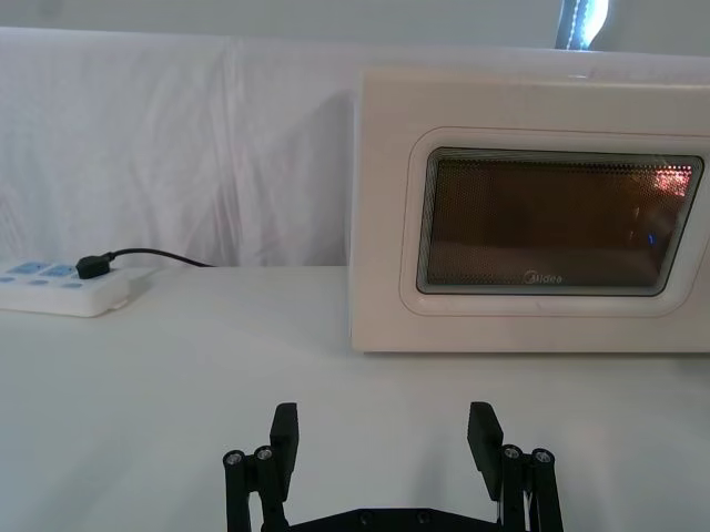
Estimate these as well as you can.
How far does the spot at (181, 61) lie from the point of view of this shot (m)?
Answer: ~0.589 metres
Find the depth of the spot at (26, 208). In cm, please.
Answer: ~63.4 centimetres
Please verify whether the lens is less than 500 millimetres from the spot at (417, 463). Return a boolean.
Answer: true
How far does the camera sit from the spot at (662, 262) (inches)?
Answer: ~15.3 inches
